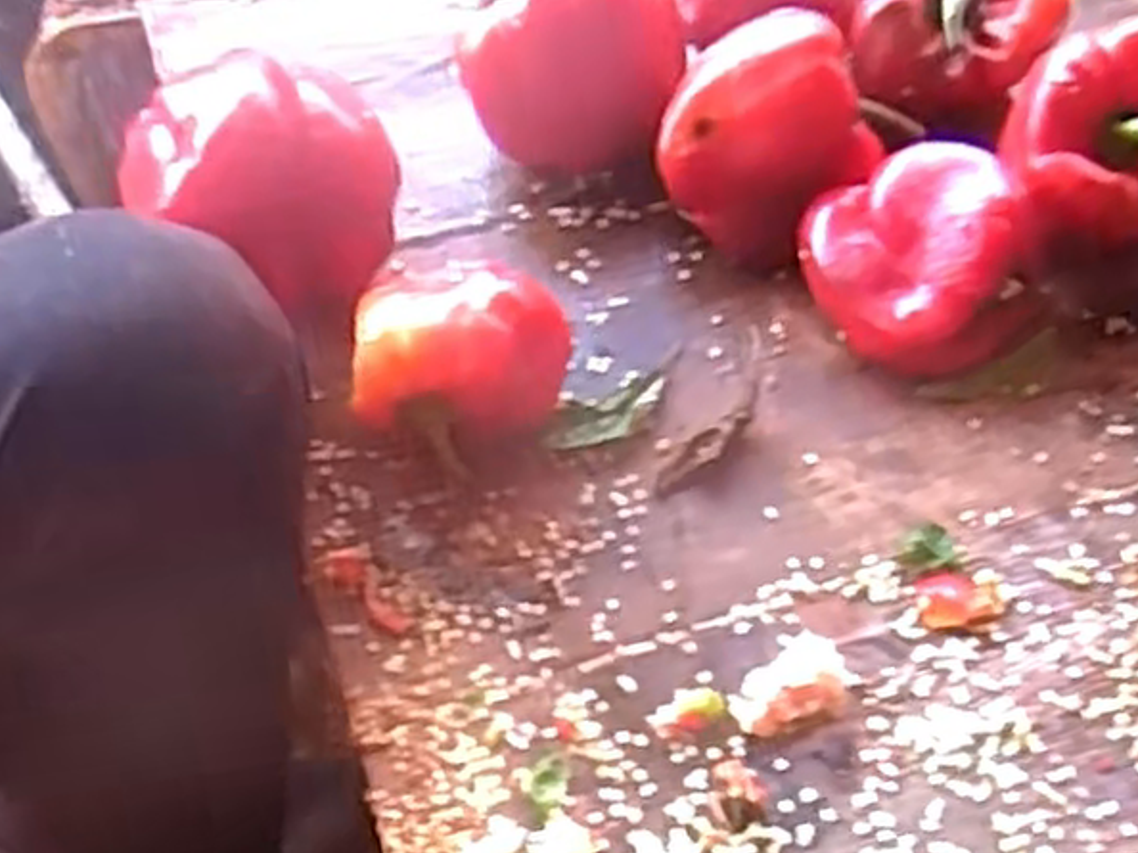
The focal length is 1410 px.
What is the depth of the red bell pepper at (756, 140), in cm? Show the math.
Opposite edges: (843, 34), (677, 214)
Real size ≈ 10.6 cm
Apparent size = sqrt((843 - 677)^2 + (214 - 34)^2) = 245 px
Depth = focal length * real size / apparent size = 1410 * 10.6 / 245 = 61.0 cm
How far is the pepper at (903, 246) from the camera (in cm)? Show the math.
Opposite edges: (798, 256), (1038, 256)
Real size ≈ 10.0 cm
Apparent size = 1038 - 798 = 240 px
Depth = focal length * real size / apparent size = 1410 * 10.0 / 240 = 58.8 cm
